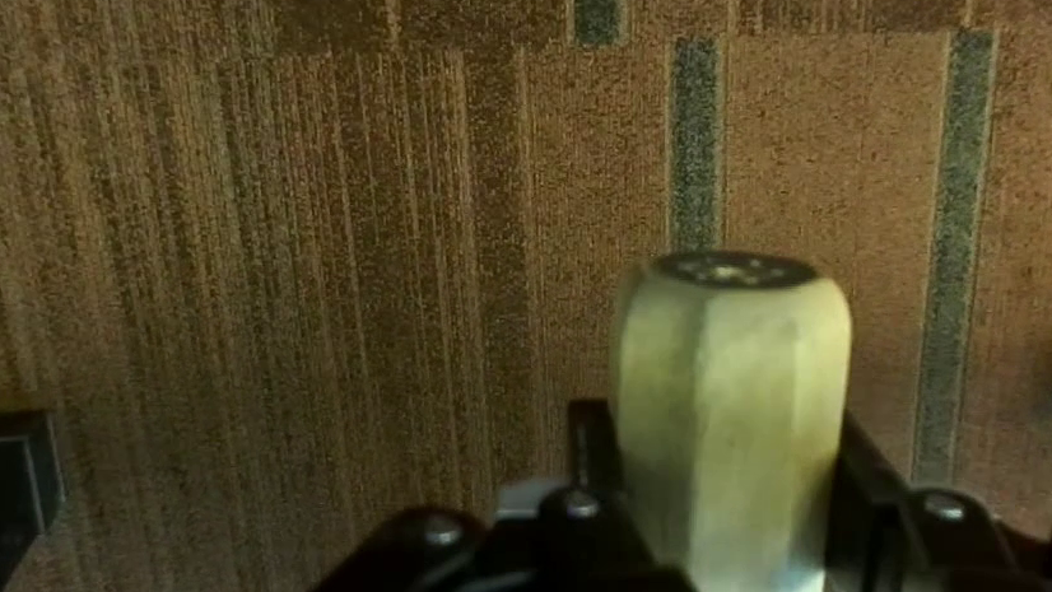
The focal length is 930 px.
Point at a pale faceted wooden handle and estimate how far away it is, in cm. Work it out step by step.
Pixel: (732, 317)
Edges: (620, 445), (832, 468)
Apparent span = sqrt((832 - 620)^2 + (468 - 445)^2) = 213 px
True span: about 3.2 cm
Distance from the camera = focal length * true span / apparent span = 930 * 3.2 / 213 = 14.0 cm
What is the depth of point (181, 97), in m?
0.86
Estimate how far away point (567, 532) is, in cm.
12.0
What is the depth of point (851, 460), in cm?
14.2
